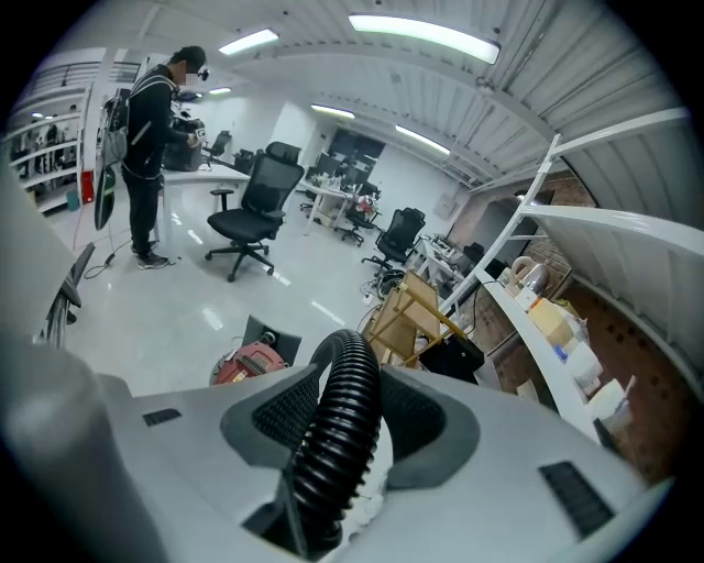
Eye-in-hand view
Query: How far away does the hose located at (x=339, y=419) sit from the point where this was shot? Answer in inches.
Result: 3.3
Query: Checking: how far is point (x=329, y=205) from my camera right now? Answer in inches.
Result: 126.7
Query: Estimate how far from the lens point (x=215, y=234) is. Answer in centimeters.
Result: 160.4
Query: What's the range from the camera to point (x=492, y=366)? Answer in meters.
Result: 0.871
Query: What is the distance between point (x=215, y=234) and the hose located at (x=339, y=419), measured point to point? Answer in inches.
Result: 90.5
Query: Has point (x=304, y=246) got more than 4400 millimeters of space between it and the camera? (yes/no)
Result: no
